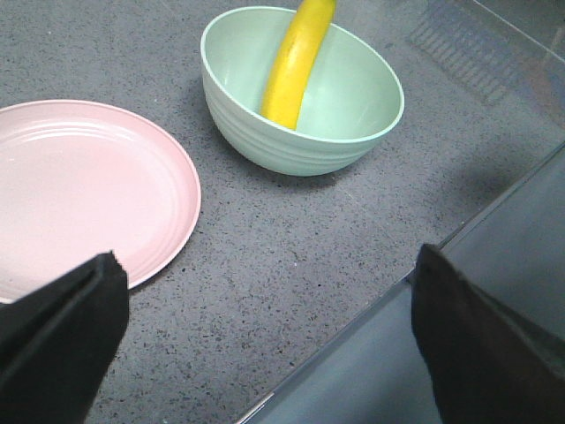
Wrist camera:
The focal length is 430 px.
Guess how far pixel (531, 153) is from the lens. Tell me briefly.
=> The distance between the lens and pixel (531, 153) is 59.9 centimeters.
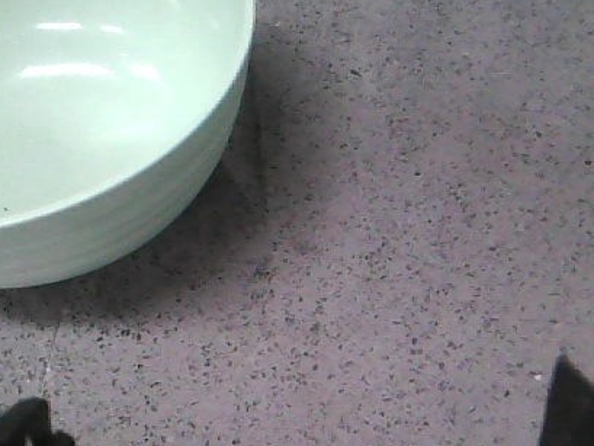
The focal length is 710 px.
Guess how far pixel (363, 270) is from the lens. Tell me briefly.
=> The distance between the lens and pixel (363, 270) is 31.1 centimeters.
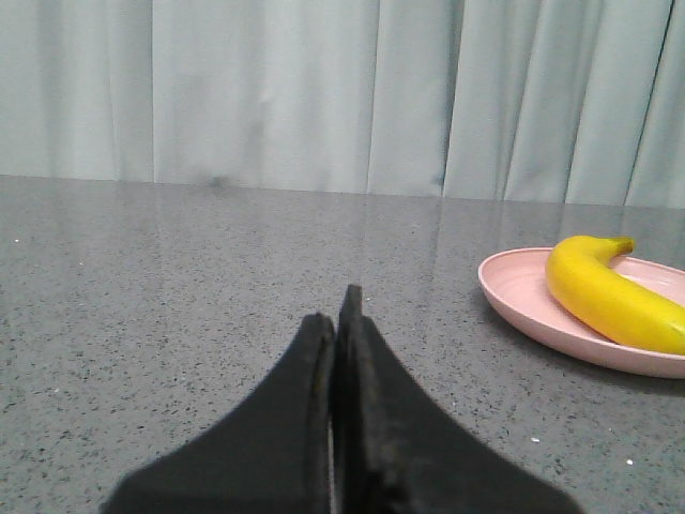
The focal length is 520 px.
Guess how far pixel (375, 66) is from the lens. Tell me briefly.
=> The distance between the lens and pixel (375, 66) is 75.0 centimeters.
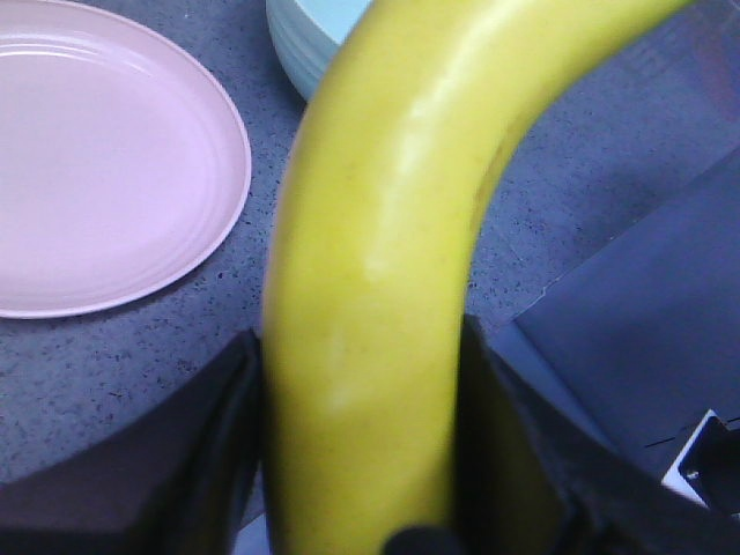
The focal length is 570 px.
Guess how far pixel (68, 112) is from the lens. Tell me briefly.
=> The distance between the lens and pixel (68, 112) is 32.4 centimeters.
